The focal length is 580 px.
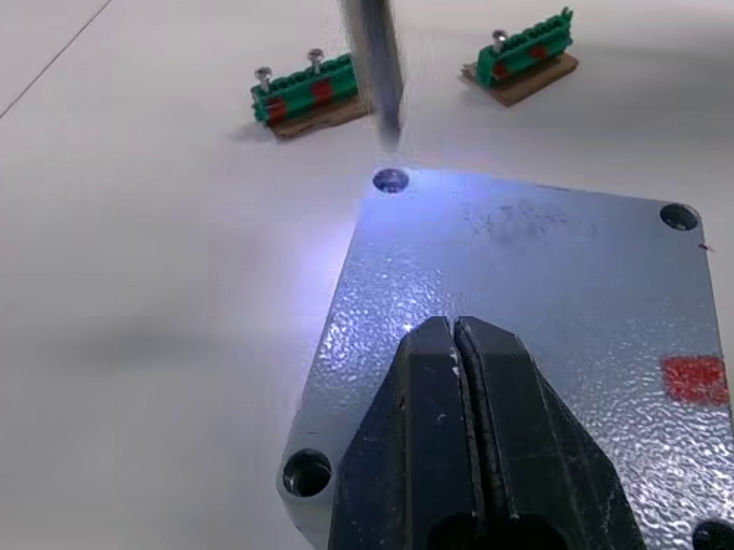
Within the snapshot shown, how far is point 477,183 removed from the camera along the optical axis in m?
0.132

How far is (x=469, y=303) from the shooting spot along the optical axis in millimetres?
112

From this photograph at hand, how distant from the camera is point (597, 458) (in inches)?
2.58

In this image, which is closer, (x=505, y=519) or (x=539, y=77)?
(x=505, y=519)

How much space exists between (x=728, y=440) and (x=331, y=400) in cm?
6.9

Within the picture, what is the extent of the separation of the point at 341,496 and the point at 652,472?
2.28 inches

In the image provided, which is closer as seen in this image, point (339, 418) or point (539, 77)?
point (339, 418)

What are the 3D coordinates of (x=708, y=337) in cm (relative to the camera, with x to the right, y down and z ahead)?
(6.5, 1.2, 10.5)

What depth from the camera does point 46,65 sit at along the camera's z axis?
0.257 meters

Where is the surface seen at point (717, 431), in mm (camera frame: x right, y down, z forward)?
(60, 27, 95)

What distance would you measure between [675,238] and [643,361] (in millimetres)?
32

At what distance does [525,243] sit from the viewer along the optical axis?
120 mm

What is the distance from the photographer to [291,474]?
0.308 ft

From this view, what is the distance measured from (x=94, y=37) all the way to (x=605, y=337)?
265 millimetres

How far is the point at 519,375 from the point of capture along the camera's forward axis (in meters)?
0.075

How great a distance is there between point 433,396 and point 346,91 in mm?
178

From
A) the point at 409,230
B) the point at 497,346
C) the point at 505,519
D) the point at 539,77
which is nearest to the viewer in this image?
the point at 505,519

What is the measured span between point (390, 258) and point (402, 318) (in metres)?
0.016

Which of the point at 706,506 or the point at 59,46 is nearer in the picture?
the point at 706,506

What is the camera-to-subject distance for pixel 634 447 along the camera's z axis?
0.094 m

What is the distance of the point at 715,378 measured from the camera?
10.1cm

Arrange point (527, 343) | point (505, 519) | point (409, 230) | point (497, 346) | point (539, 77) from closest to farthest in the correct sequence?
point (505, 519) < point (497, 346) < point (527, 343) < point (409, 230) < point (539, 77)

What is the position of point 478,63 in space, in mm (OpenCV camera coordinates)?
(46, -87, 238)
